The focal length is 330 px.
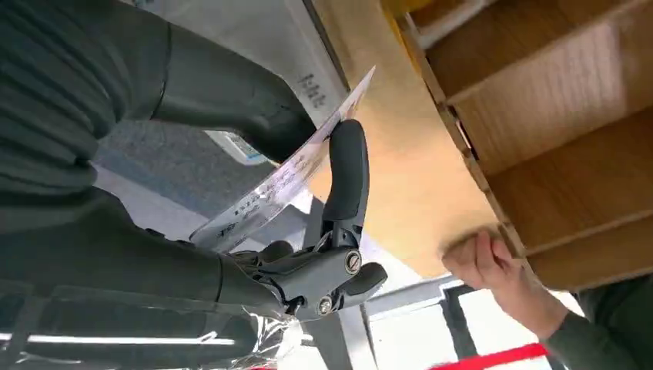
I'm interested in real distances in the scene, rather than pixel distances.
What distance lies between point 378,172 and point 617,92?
0.575ft

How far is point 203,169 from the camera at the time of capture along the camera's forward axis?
141.7 cm

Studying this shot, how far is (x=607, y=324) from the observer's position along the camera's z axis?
67.7 cm

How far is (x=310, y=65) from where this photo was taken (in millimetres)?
171

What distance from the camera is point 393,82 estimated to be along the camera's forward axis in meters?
0.226

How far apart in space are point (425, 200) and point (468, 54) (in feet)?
0.792

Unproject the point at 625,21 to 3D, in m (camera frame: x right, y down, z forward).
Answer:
(0.134, -0.074, 0.148)

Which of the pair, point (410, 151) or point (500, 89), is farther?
point (410, 151)

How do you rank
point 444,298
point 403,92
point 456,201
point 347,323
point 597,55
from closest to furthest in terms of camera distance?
point 597,55 < point 403,92 < point 456,201 < point 347,323 < point 444,298

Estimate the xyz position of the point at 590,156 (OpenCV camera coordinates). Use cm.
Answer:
(14.5, -1.7, 18.1)

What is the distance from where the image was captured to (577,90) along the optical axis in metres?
0.171

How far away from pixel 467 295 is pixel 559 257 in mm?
3326

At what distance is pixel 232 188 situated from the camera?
1542 millimetres

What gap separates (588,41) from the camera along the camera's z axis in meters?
0.154

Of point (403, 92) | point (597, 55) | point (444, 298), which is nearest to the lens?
point (597, 55)

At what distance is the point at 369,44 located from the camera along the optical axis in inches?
7.86

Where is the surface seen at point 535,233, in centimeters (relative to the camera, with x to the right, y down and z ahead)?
(11.4, 2.5, 18.1)

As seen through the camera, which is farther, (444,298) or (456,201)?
(444,298)

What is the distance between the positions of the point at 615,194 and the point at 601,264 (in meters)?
0.041

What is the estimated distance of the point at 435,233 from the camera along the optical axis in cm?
44.0

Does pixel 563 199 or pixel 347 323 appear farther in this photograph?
pixel 347 323

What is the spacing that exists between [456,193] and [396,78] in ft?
0.620

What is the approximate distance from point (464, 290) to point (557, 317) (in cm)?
277.0
